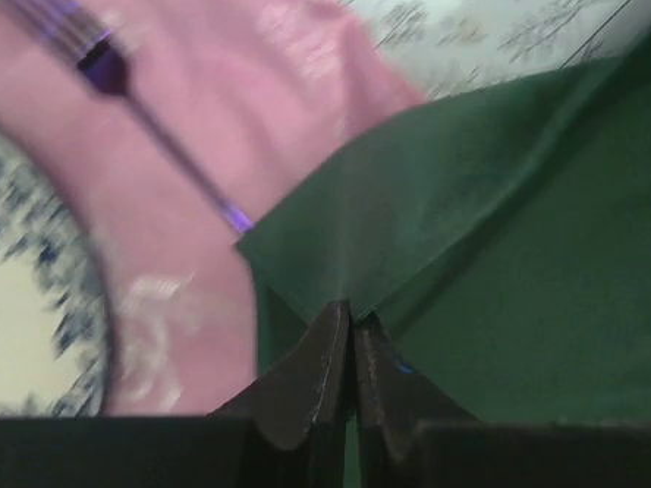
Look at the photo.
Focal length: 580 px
From this vantage point, how far off is the surface at (6, 392) (cm)? Leave out the unit.
28.3

Which is more close to camera, the surface at (206, 468) or the surface at (249, 286)?
surface at (206, 468)

the camera and the surface at (622, 68) less than 40 cm apart?
Yes.

At what distance from the camera does the surface at (623, 194) appear (cm)? Leave out the unit.
23.9

Is the surface at (458, 242) less than 50 cm out from the lens?
Yes.

Quick one: depth of the surface at (156, 103) (cm)? Leave out the unit.
25.6

